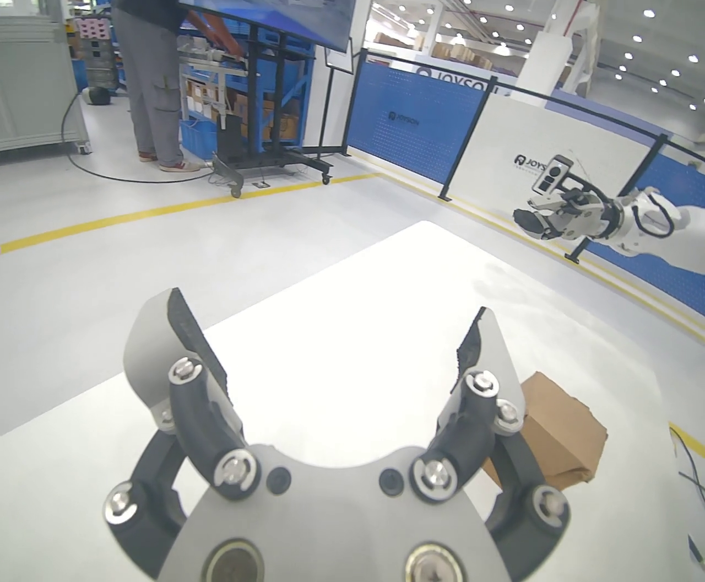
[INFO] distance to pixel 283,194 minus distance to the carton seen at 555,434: 1.9 m
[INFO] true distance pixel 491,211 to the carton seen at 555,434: 3.1 m
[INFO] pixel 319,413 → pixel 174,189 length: 2.2 m
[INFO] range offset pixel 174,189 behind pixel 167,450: 1.8 m
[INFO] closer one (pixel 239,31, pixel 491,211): Pixel 239,31
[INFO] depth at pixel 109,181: 1.8 m
